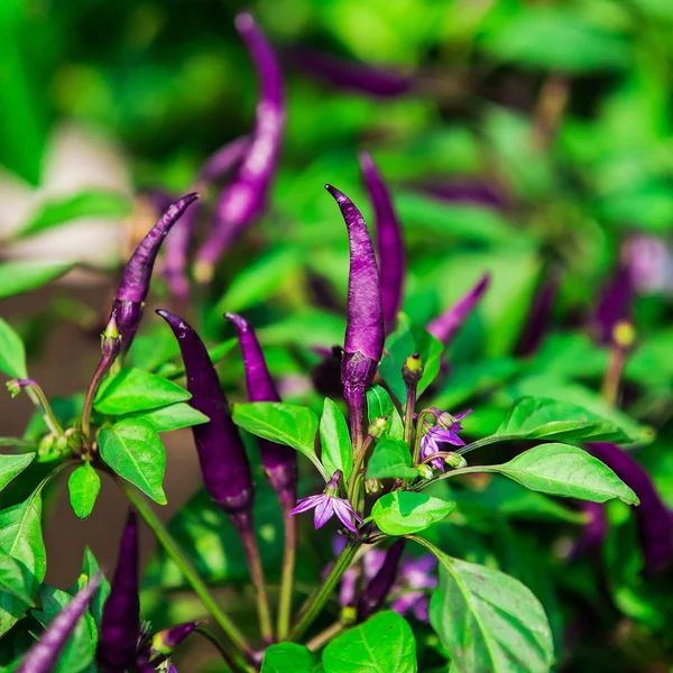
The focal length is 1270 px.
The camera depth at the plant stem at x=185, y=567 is 34 cm.
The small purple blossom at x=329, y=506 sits 30 cm from the camera.
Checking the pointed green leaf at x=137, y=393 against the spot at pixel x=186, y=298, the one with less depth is the pointed green leaf at x=137, y=393.
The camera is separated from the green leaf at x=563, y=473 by 31 cm.
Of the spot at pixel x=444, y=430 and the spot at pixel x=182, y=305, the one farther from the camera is the spot at pixel x=182, y=305.
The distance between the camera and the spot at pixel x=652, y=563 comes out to 41 cm.
